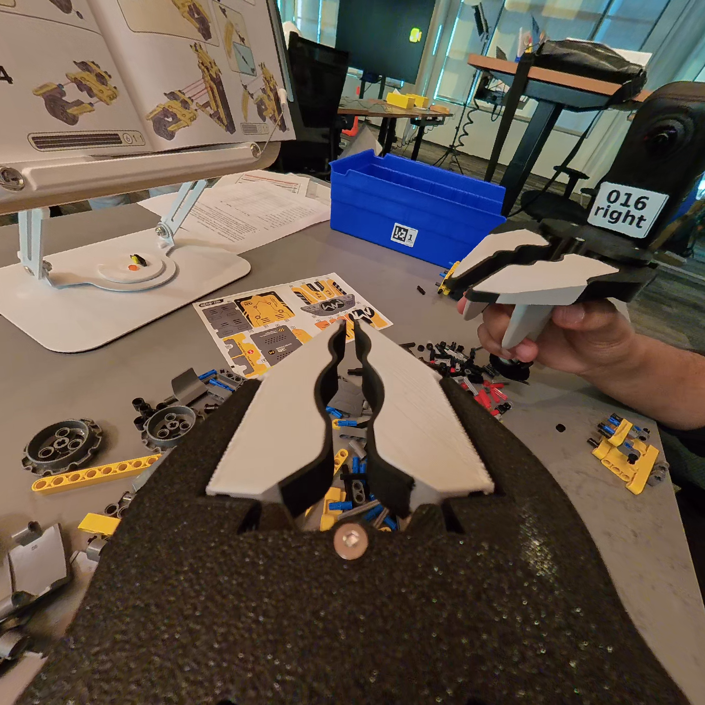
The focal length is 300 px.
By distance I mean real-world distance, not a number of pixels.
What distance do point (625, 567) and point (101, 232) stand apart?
24.99 inches

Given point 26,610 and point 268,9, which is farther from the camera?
point 268,9

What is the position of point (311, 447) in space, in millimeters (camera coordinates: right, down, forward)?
(-10, 23, 73)

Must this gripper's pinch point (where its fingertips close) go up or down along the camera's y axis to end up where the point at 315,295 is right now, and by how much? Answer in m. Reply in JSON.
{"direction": "up", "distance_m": 0.059}

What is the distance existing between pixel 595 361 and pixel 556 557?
0.892 feet

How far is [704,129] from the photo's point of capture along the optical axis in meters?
0.159

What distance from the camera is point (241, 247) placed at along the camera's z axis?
43.1 centimetres

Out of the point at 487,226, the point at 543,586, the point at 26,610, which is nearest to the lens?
the point at 543,586

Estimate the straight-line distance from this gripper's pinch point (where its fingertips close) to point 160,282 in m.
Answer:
0.281

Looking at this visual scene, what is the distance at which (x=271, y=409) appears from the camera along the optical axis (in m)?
0.084

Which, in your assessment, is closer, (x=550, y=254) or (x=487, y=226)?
(x=550, y=254)

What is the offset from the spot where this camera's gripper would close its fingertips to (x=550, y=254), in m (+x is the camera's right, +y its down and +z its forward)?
(0.141, -0.055, 0.057)

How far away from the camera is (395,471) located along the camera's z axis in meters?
0.068

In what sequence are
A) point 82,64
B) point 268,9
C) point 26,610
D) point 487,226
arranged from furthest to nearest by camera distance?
1. point 487,226
2. point 268,9
3. point 82,64
4. point 26,610

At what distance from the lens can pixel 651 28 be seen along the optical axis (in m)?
4.230

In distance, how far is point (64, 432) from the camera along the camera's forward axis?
0.647ft

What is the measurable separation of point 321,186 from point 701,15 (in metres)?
6.838

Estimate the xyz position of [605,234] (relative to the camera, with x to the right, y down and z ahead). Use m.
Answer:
(0.183, -0.085, 0.213)

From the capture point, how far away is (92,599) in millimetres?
48

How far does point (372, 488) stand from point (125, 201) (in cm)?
114.2

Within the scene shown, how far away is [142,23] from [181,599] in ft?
1.053

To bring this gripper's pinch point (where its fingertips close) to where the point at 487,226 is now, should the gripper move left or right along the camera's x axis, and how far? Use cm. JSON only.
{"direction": "right", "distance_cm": 19.8}

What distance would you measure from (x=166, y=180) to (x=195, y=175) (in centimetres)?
2.8

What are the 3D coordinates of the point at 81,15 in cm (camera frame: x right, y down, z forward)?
(-16.3, -20.2, 17.7)

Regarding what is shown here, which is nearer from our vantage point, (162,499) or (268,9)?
(162,499)

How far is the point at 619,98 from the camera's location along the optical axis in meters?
1.106

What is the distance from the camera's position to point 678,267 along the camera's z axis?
3.276 meters
